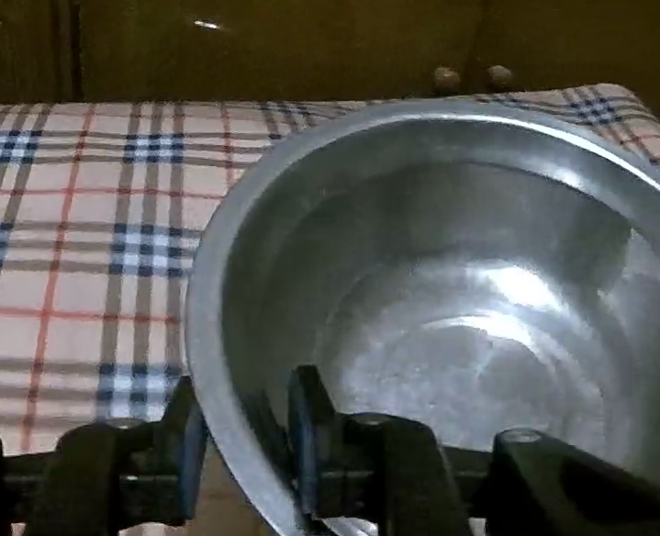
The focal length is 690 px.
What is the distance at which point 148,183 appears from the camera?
0.412m

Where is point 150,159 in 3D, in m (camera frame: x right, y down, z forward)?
(-0.116, -0.070, 0.430)

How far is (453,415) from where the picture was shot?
19.6 cm

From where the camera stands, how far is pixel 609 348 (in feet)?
0.680

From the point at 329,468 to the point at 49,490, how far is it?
0.043 meters

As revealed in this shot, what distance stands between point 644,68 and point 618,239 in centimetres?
54.4

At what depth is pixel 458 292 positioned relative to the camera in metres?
0.220

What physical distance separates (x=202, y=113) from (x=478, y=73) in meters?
0.293

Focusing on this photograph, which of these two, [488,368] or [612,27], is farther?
[612,27]

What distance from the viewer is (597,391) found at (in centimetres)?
20.2

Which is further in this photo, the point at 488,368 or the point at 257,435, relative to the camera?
the point at 488,368

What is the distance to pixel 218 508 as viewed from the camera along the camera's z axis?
270 mm

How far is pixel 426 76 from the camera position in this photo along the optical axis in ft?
2.076

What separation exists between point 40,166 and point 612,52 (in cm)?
55.4

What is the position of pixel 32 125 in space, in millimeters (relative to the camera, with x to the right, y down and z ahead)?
(-207, -100, 440)

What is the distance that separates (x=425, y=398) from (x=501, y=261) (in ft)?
0.181

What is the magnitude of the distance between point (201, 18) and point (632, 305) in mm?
475

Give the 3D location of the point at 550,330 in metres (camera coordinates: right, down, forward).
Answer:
(0.072, 0.021, 0.215)

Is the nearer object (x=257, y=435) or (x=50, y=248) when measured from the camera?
(x=257, y=435)

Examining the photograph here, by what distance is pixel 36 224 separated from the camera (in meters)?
0.368

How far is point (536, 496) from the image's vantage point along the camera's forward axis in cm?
8.1

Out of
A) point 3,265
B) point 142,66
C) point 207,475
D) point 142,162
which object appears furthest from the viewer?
point 142,66

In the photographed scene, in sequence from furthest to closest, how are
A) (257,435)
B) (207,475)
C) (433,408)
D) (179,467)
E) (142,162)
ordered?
(142,162) → (207,475) → (433,408) → (257,435) → (179,467)
